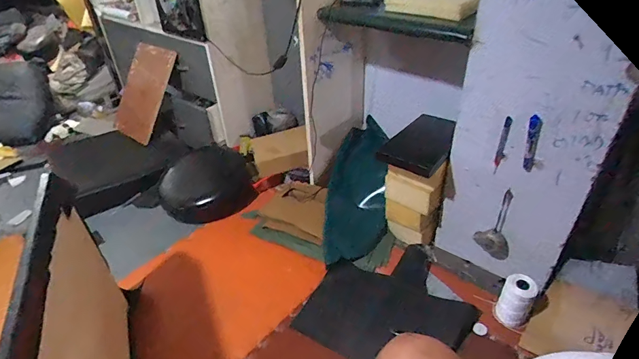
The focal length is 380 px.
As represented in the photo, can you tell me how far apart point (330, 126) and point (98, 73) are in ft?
4.80

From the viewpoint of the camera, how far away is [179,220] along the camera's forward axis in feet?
4.44

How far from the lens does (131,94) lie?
159.3 centimetres

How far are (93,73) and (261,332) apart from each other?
1722 mm

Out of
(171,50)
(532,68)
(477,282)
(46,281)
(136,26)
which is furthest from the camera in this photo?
(136,26)

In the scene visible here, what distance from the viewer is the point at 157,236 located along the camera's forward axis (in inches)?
51.46

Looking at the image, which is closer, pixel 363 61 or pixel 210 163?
pixel 363 61

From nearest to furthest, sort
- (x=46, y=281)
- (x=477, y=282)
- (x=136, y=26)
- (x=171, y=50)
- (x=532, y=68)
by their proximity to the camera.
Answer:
(x=46, y=281)
(x=532, y=68)
(x=477, y=282)
(x=171, y=50)
(x=136, y=26)

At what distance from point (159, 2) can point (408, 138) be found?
3.484 feet

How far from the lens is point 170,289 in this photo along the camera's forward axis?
1.09 metres

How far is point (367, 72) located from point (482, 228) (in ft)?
1.96

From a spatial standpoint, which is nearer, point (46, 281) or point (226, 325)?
point (46, 281)

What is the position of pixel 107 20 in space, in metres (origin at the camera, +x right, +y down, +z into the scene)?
(-0.965, -0.724, 1.738)

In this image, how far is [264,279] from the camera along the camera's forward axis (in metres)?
1.14

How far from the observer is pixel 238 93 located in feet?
4.98

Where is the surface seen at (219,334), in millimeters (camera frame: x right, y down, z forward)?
(-263, 411, 1013)

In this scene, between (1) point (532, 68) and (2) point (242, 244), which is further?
(2) point (242, 244)

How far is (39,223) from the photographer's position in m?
0.64

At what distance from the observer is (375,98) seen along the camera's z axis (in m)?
1.33

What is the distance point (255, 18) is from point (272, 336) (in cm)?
112.7

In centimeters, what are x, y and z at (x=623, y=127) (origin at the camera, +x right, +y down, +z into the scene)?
(56.9, -9.7, 71.6)

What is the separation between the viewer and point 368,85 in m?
1.29

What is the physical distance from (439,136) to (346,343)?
626 mm
